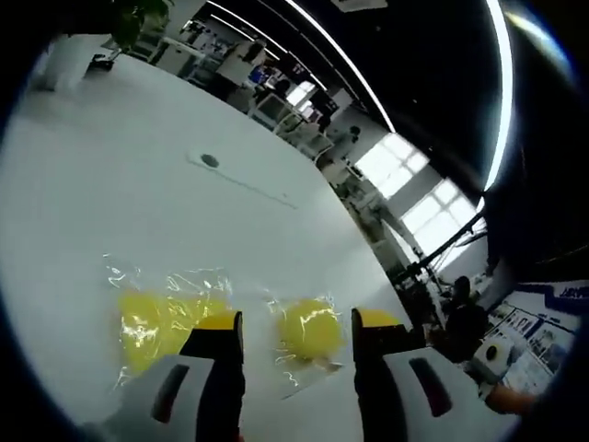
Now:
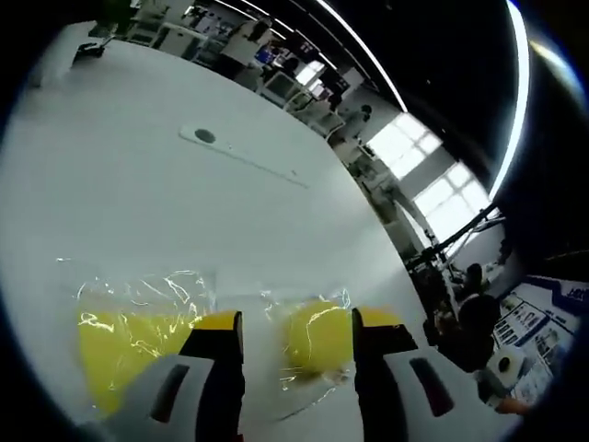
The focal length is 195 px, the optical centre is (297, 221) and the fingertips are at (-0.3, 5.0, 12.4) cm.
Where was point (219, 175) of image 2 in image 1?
[223, 195]
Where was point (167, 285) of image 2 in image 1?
[193, 279]
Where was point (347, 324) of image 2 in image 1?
[337, 323]
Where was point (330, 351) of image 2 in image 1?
[322, 344]
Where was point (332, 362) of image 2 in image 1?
[323, 352]
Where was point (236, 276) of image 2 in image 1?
[246, 276]
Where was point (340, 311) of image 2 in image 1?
[329, 312]
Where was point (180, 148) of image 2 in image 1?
[187, 170]
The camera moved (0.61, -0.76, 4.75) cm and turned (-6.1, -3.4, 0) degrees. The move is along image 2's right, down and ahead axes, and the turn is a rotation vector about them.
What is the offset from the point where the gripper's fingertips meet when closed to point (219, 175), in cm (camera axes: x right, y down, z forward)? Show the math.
Match in image 1: (223, 195)
Lens distortion: small
With the camera's turn undone = (223, 195) rotated by (6.1, 3.4, 0) degrees = (235, 174)
Shift in x = 235 - 219 = 16 px
Pixels from centre = 235 - 297 = -62 px
Depth = (focal length * move right - pixels from centre * move ahead) / shift = (195 * 0.61 - (-62) * 4.75) / 16 = (118.95 - (-294.5)) / 16 = 413.45 / 16 = 25.8 cm
Right of the camera: about -11.2 cm
Down from the camera: about -6.6 cm
Offset = (right, down, depth) - fingertips = (-11.2, -6.6, 25.8) - (-0.3, 5.0, 12.4) = (-10.9, -11.6, 13.4) cm
Would closing now pinch that exact spot? no
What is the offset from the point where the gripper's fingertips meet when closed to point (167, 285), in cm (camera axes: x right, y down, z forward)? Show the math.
Match in image 1: (193, 279)
Lens distortion: too large to triangulate
Estimated depth: about 13.0 cm
Right of the camera: about -10.8 cm
Down from the camera: about 5.3 cm
Offset = (right, down, depth) - fingertips = (-10.8, 5.3, 13.0) - (-0.3, 5.0, 12.4) = (-10.5, 0.3, 0.6) cm
Would closing now pinch that exact spot? no
